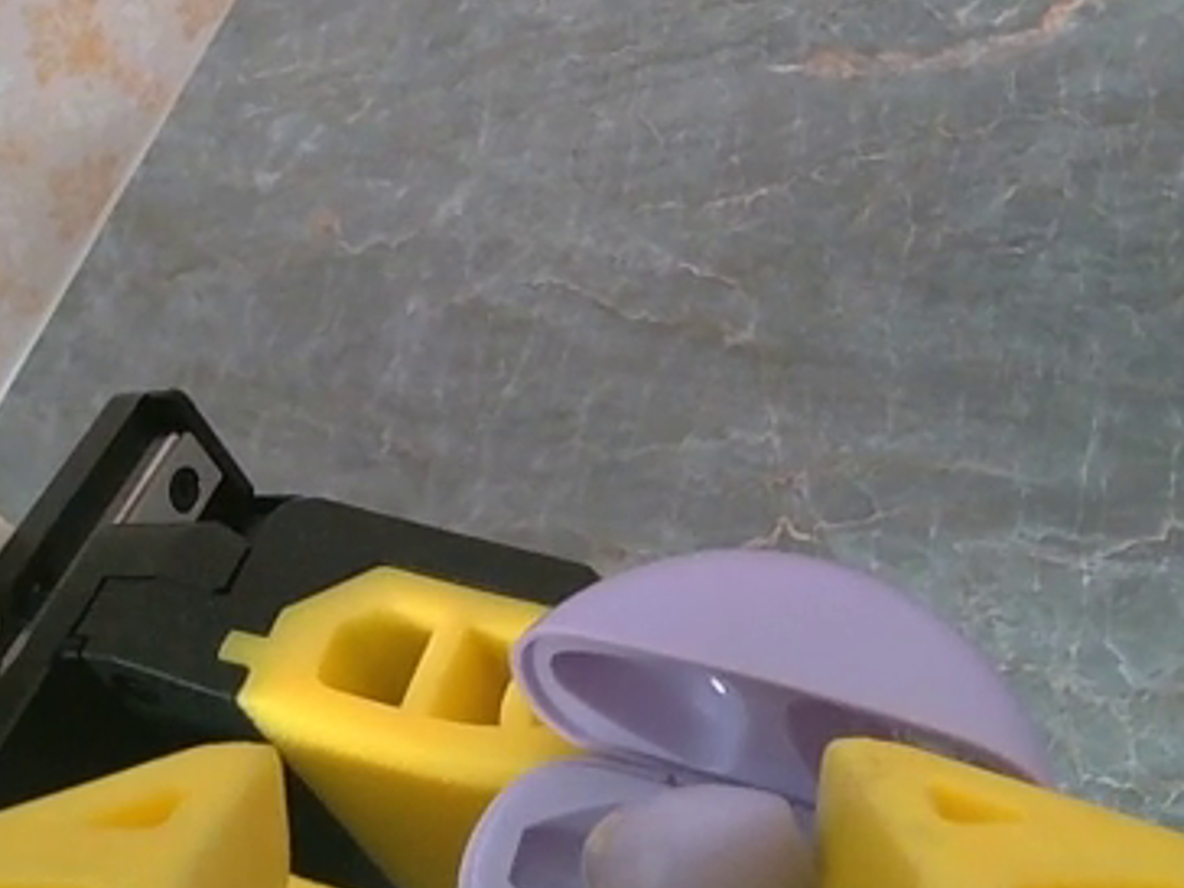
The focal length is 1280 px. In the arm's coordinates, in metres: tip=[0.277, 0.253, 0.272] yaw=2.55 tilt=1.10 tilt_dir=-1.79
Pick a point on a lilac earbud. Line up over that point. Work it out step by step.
Lilac earbud: at (697, 870)
Going straight down, the gripper lands at: (599, 811)
Gap right in the image ≈ 0.008 m
Gap up in the image ≈ -0.005 m
Image right, in the arm's axes = (cos(yaw), sin(yaw)) = (cos(2.55), sin(2.55)) = (-0.830, 0.558)
Image up, in the arm's axes = (-sin(yaw), cos(yaw)) = (-0.558, -0.830)
Move = gap right × image right + gap up × image up = 0.008 × (-0.830, 0.558) + (-0.005) × (-0.558, -0.830) = (-0.004, 0.009) m
Goal = tip + move = (0.277, 0.253) + (-0.004, 0.009) = (0.273, 0.262) m
Length of the move = √((-0.004)² + 0.009²) = 0.010 m
Lined up before the move (within 0.02 m)? 0.010 < 0.02, so yes
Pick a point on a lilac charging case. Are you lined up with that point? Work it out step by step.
Lilac charging case: at (723, 665)
Going straight down, the gripper lands at: (599, 811)
Gap right in the image ≈ 0.009 m
Gap up in the image ≈ 0.011 m
Image right, in the arm's axes = (cos(yaw), sin(yaw)) = (cos(2.55), sin(2.55)) = (-0.830, 0.558)
Image up, in the arm's axes = (-sin(yaw), cos(yaw)) = (-0.558, -0.830)
Move = gap right × image right + gap up × image up = 0.009 × (-0.830, 0.558) + 0.011 × (-0.558, -0.830) = (-0.014, -0.004) m
Goal = tip + move = (0.277, 0.253) + (-0.014, -0.004) = (0.263, 0.249) m
Length of the move = √((-0.014)² + (-0.004)²) = 0.015 m
Lined up (within 0.02 m)? 0.015 < 0.02, so yes
